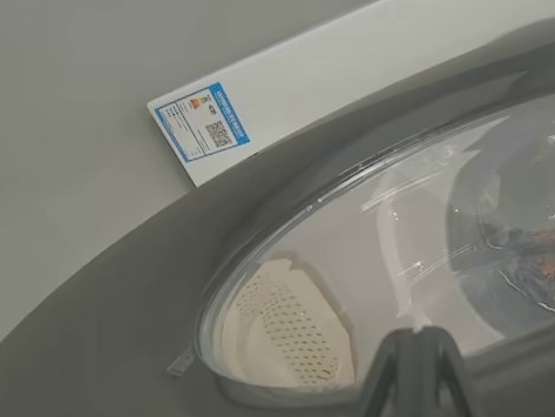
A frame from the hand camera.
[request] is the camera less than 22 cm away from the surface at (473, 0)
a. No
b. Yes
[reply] a.
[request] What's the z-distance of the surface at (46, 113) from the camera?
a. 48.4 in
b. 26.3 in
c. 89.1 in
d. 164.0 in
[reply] b.
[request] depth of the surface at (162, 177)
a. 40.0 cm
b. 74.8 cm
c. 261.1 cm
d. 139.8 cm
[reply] b.
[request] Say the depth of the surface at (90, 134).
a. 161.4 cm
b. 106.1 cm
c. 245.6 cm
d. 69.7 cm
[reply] d.
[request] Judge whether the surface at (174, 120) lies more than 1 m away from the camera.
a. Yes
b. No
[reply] b.
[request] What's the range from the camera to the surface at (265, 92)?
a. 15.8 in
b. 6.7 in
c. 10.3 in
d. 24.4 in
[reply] d.
